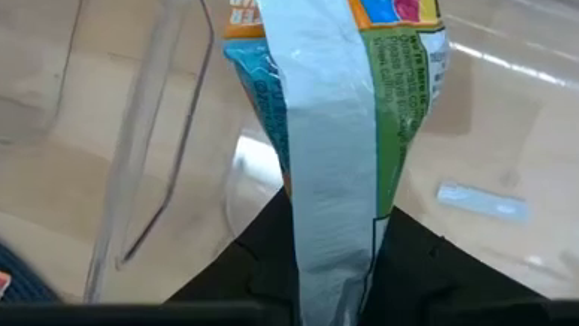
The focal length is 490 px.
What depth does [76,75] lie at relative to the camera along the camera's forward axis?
0.22 m

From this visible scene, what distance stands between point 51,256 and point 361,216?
0.22 metres

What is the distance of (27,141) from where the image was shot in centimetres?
22.7

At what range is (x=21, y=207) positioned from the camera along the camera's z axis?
23.7 centimetres

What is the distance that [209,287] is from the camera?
6.2 cm

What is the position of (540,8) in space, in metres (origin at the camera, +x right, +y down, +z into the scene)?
(0.099, -0.061, 0.186)

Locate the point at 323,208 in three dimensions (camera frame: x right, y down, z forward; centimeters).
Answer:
(0.5, 0.6, 7.1)

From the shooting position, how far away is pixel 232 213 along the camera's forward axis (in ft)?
0.74

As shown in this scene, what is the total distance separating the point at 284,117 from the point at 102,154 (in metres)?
0.18

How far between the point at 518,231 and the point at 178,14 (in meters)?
0.17

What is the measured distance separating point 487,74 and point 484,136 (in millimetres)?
26

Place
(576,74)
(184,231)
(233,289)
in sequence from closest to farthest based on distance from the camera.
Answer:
(233,289)
(576,74)
(184,231)

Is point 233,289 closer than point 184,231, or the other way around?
point 233,289

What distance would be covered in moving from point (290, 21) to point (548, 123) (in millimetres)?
169

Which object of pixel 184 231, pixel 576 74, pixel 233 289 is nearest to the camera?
pixel 233 289

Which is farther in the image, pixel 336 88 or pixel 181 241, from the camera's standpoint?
pixel 181 241

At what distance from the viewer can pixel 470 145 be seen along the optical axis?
0.671 feet

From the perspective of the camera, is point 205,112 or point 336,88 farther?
point 205,112

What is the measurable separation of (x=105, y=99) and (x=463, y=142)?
0.519 feet

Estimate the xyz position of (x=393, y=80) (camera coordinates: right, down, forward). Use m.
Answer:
(0.014, -0.012, 0.067)

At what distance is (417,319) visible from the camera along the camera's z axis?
64 millimetres

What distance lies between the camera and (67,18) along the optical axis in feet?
0.69

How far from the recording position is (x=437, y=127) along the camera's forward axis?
20.4cm
